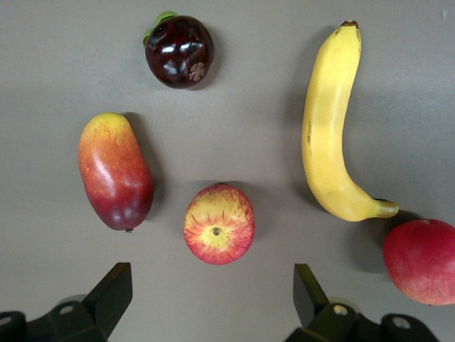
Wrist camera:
Trimming the picture from its left side, which would disappear sooner: the banana or the apple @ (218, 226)? Format: JSON Answer: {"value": "the apple"}
Suppose the photo fades out column by column, beginning on the left. Is the banana gone before the middle of the picture? Format: JSON Answer: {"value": "no"}
